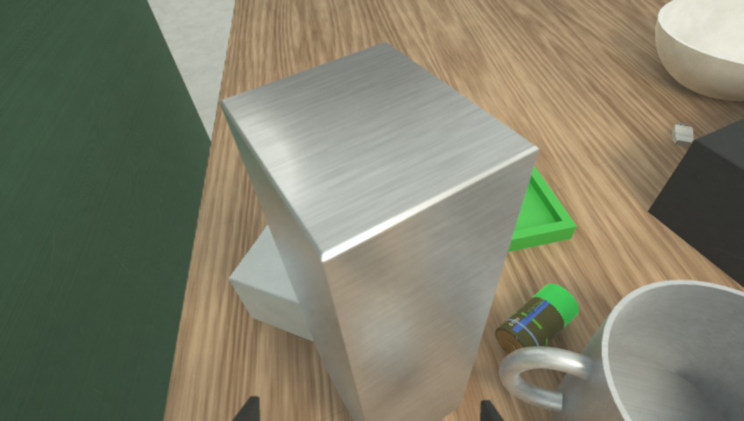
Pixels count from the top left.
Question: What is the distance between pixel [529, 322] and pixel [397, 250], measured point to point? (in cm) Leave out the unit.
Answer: 19.2

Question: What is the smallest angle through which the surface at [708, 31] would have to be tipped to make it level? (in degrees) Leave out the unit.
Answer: 55

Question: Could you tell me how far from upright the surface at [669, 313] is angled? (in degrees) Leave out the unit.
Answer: 1

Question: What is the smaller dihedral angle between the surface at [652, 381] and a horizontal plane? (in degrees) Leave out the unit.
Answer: 0

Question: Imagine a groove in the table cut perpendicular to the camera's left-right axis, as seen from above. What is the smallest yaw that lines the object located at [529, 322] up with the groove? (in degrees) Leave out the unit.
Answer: 56

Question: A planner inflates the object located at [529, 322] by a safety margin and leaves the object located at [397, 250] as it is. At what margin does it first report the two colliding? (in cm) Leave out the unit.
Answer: 4.4

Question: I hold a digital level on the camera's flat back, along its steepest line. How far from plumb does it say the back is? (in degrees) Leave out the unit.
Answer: 48

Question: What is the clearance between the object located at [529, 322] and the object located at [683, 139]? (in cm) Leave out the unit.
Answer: 22.5

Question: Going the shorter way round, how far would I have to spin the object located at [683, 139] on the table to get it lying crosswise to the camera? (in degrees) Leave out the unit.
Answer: 66

